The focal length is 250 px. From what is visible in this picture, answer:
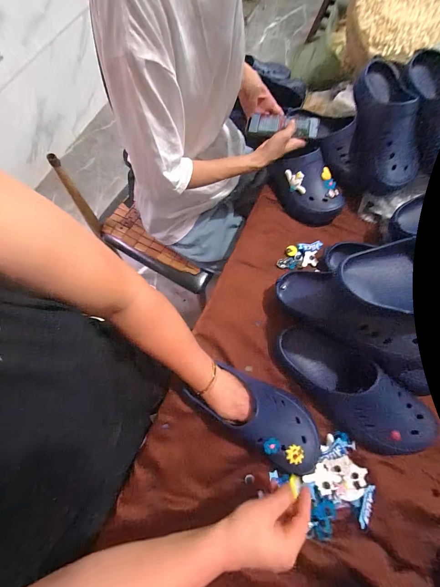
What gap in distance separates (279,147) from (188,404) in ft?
1.83

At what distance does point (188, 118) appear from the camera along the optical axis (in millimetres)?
525

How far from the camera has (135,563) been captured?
289 millimetres

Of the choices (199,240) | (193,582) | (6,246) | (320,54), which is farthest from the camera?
(320,54)

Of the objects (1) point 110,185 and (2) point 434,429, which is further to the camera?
(1) point 110,185

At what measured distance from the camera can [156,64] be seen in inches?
13.19

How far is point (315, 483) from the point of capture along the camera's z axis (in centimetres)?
41.3

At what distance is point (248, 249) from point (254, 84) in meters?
0.37

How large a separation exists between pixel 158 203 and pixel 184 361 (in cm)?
44.0

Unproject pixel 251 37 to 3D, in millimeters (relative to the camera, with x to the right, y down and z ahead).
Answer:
(260, -2101, 2086)

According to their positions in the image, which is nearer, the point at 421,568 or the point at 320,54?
the point at 421,568

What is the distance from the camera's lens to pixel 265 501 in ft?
1.06

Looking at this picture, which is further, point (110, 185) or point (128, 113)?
point (110, 185)

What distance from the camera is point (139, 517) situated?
1.318 feet

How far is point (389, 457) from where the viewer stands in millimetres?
447

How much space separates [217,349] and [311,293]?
21.4cm

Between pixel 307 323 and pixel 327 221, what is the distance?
25.9cm

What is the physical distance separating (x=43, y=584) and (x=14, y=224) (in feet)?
1.20

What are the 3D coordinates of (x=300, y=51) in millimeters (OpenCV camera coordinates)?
(463, -1393, 1466)

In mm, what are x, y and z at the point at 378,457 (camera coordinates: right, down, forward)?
(278, 288, 446)

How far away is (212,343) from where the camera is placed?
51.8cm

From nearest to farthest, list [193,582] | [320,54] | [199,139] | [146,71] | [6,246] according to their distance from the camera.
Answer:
[6,246]
[193,582]
[146,71]
[199,139]
[320,54]

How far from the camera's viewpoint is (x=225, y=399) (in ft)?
1.36
